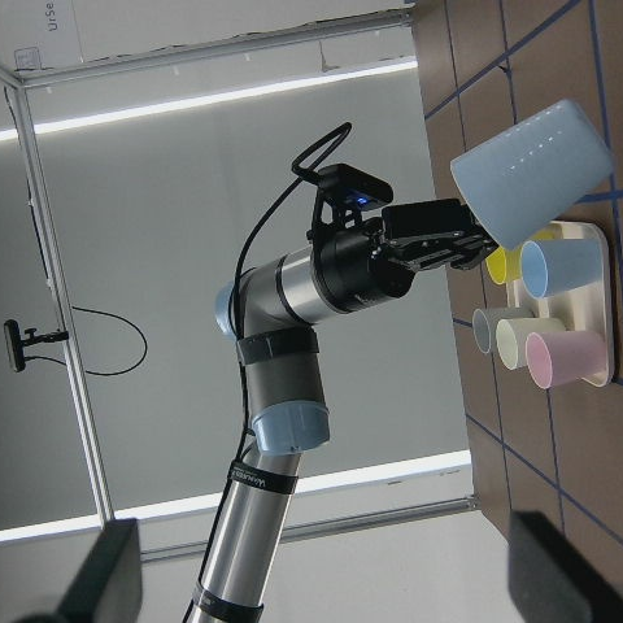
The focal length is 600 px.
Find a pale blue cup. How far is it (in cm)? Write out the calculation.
Pixel: (557, 266)
Edge pixels: (560, 240), (562, 291)
Apparent size = sqrt((562 - 560)^2 + (291 - 240)^2) = 51 px
Physical size: about 6.4 cm
Depth = focal length * physical size / apparent size = 600 * 6.4 / 51 = 75.3 cm
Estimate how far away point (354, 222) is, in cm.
53.5
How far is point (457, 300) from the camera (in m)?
1.40
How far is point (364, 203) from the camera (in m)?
0.55
